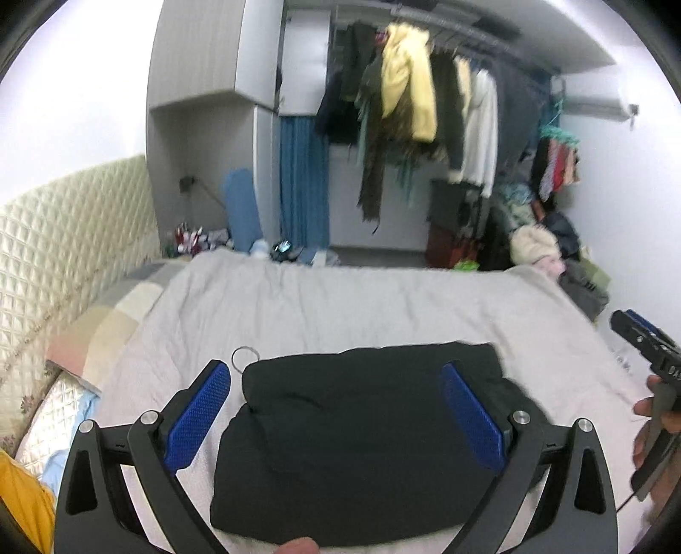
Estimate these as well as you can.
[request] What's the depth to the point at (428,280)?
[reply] 96.9 cm.
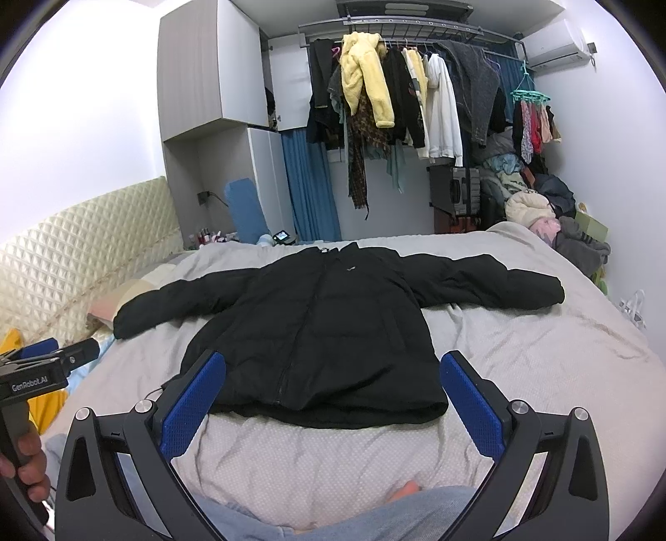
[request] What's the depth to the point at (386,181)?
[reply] 237.0 cm.
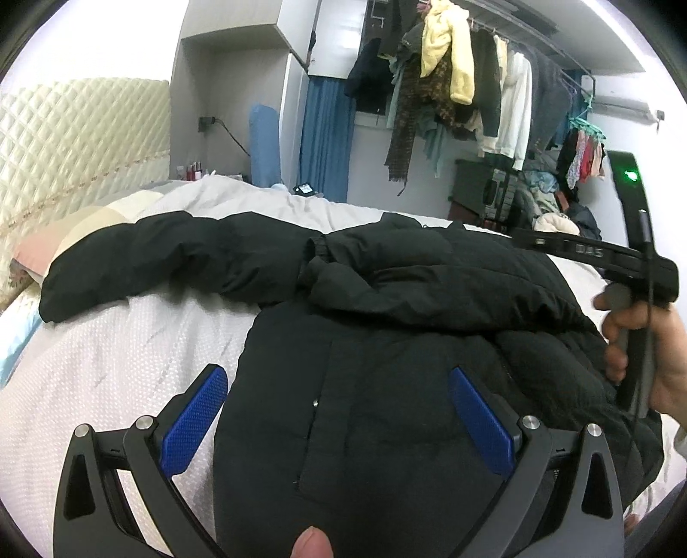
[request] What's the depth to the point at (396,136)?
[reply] 129.1 cm.
